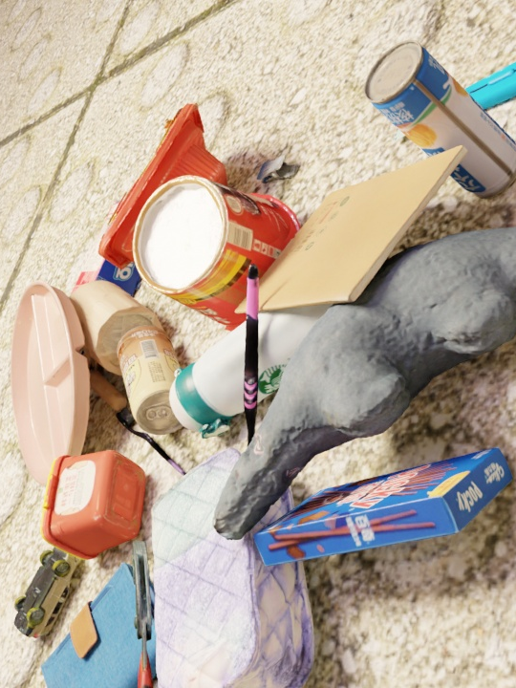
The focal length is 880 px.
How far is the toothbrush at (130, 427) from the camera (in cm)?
87.0
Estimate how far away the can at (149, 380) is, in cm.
88.2
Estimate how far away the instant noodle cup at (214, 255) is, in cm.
81.5
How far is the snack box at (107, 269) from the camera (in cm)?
106.8
